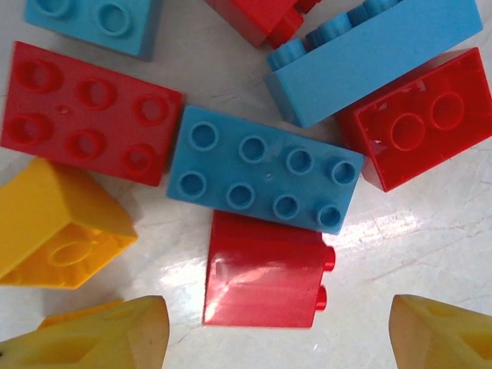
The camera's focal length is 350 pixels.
When the blue eight-stud brick at column 264, row 182 and the red six-stud brick at column 89, row 126 are slid together sideways, which edge of the blue eight-stud brick at column 264, row 182 makes contact, left or right?
left
If the arms must not cross, with one working from the image's left and the other from its right, which object goes to the right arm, the red six-stud brick at column 89, row 126 or the blue eight-stud brick at column 264, row 182?
the blue eight-stud brick
